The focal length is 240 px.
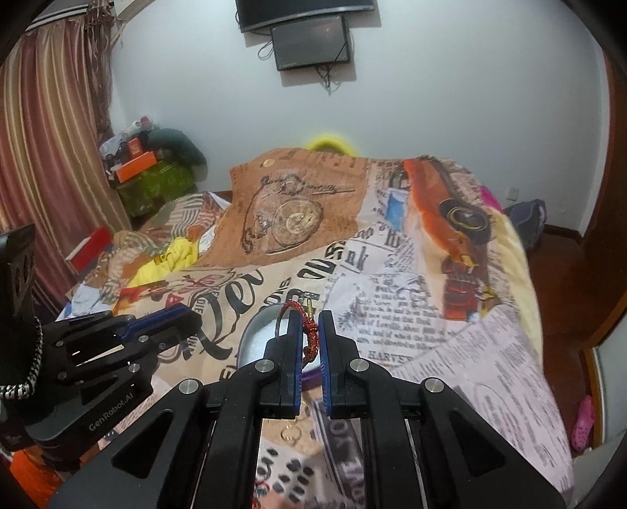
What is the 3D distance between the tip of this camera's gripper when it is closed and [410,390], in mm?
71

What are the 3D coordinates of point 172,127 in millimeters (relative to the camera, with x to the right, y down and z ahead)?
(-984, -967, 1399)

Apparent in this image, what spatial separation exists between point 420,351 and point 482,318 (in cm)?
9.7

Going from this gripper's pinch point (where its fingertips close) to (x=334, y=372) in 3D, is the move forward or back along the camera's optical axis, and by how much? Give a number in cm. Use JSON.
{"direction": "back", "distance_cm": 5.2}

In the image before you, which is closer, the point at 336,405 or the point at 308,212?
the point at 336,405

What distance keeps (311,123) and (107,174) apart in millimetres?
1467

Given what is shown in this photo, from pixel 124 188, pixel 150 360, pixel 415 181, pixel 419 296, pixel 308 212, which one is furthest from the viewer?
pixel 124 188

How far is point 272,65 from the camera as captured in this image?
3.383 ft

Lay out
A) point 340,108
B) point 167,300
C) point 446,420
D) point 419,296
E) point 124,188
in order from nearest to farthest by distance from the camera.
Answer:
1. point 446,420
2. point 419,296
3. point 167,300
4. point 340,108
5. point 124,188

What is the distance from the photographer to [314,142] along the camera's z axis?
4.272 feet

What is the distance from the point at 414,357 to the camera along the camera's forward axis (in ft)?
0.726

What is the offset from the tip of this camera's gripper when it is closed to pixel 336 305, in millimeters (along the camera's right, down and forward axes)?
(37, 22, 165)

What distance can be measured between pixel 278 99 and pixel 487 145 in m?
1.246

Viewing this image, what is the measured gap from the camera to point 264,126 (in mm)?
1304

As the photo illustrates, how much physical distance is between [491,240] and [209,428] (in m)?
0.615

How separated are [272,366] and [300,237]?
471 mm

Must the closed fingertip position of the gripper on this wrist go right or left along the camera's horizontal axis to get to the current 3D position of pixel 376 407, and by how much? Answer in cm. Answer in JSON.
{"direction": "right", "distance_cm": 1.9}

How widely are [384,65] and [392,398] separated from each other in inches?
54.60

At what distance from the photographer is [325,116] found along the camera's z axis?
118.7 cm

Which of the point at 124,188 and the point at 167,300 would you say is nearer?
the point at 167,300

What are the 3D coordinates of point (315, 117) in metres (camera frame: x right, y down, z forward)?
(0.057, -0.798, 1.200)

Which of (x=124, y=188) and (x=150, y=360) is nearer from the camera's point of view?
(x=150, y=360)

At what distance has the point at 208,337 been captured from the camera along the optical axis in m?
0.301

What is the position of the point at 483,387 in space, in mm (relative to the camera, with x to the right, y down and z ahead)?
(176, 128, 165)

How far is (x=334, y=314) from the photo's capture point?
28.7 cm

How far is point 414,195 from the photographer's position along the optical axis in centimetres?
59.4

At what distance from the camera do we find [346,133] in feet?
4.016
